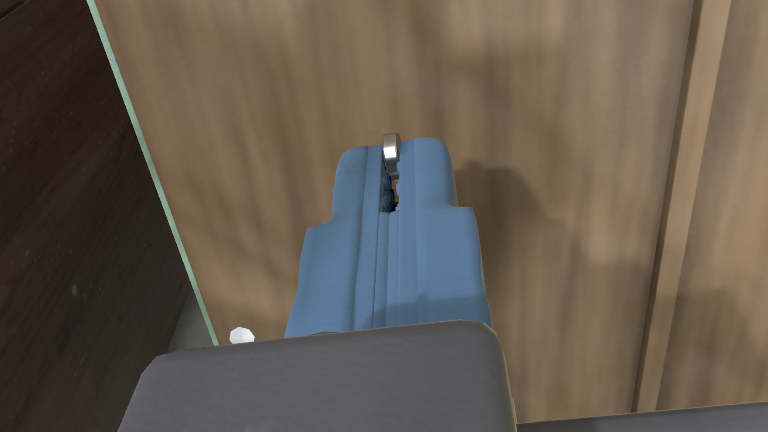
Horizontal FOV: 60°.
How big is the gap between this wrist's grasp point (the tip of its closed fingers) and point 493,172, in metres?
0.072

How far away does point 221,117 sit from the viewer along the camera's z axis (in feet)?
0.695

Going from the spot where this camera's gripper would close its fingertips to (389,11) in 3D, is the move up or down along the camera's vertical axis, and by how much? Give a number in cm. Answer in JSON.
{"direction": "up", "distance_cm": 5.3}

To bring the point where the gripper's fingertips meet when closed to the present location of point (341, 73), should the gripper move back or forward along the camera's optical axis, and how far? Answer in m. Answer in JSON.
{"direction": "forward", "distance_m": 0.044}

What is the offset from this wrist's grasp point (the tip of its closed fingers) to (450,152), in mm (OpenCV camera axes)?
(17, -15, 59)

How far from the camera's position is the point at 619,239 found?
0.775 ft

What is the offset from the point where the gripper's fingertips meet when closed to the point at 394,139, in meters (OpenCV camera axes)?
(-0.002, -0.011, -0.013)

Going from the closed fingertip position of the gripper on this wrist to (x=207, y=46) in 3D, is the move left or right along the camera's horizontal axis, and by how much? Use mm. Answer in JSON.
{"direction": "left", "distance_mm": 56}

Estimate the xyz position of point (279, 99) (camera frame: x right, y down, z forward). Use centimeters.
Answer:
(-3.2, -3.6, 20.8)

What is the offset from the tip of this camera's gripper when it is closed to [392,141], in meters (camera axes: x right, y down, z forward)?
(-0.002, -0.011, -0.013)

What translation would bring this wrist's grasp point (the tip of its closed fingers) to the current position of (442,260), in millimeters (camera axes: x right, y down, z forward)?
(6, 13, -46)

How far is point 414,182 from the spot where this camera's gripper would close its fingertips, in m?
0.024

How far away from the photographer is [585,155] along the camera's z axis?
217 mm

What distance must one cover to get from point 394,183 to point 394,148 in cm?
2.4

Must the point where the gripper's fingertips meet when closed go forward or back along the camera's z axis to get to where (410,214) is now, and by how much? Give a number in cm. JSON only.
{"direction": "back", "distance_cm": 3.3}

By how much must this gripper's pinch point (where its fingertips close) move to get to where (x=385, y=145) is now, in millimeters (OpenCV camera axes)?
(-4, -10, -14)

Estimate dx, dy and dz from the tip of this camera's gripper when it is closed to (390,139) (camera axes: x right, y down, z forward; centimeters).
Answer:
(-0.3, -1.1, -1.3)

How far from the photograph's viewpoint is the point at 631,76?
201 millimetres
